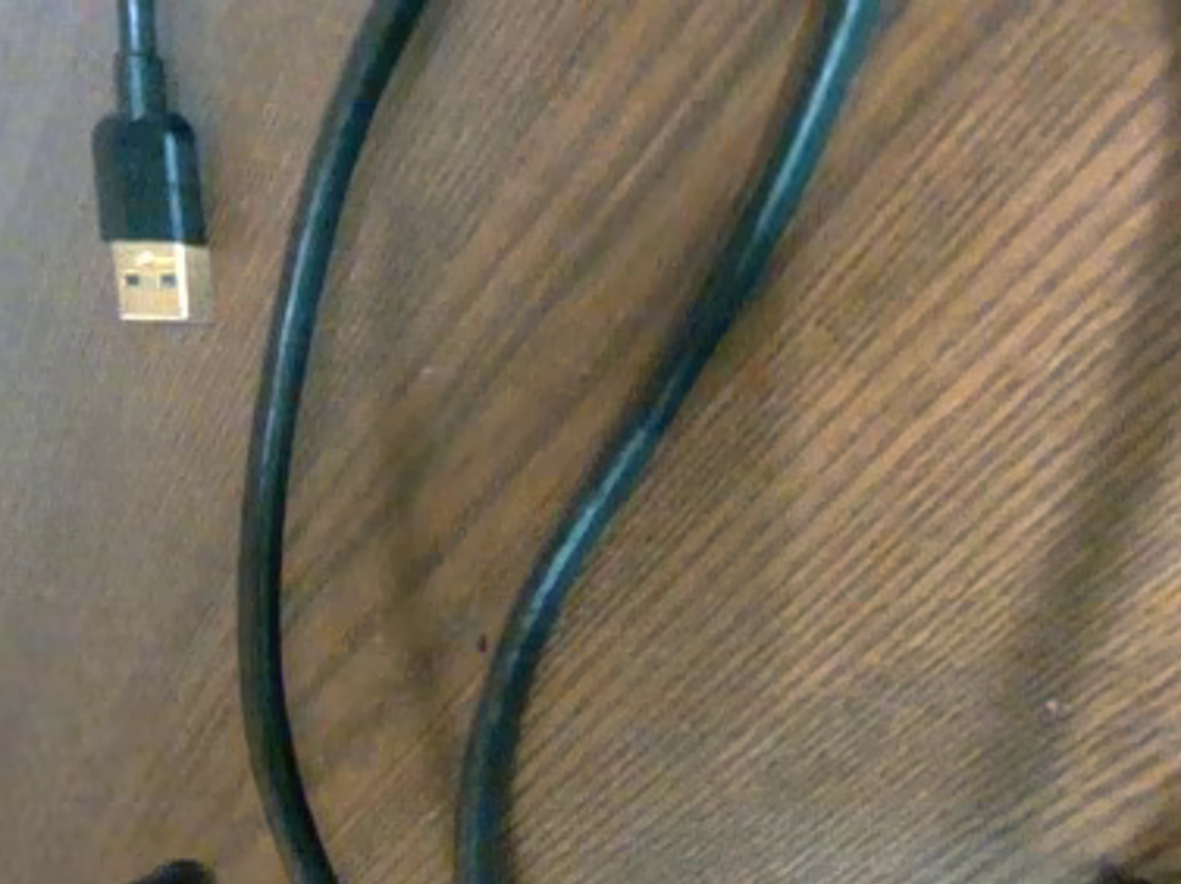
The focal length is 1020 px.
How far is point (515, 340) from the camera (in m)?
0.136
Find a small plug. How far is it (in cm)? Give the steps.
Position in the image: (148, 155)
Opposite edges: (96, 168), (196, 157)
Size in pixels = sqrt((196 - 96)^2 + (168 - 157)^2) = 101 px
Real size: about 1.7 cm
Depth = focal length * real size / size in pixels = 1020 * 1.7 / 101 = 17.2 cm
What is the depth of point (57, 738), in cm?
21.8
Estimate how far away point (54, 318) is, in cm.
20.2
